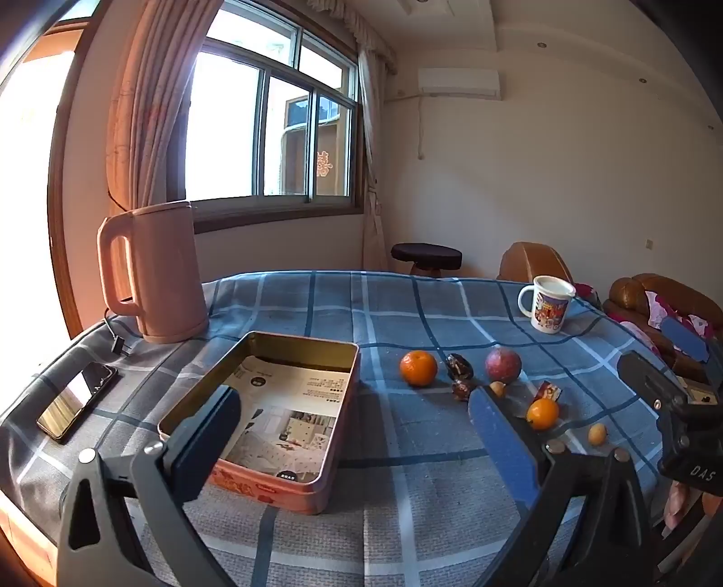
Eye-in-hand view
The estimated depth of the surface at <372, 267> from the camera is 2.61 meters.
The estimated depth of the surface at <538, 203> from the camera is 1.93 meters.
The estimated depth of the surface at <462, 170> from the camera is 2.18 meters.
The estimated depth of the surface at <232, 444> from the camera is 0.22 meters.
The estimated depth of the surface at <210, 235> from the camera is 1.15 meters.
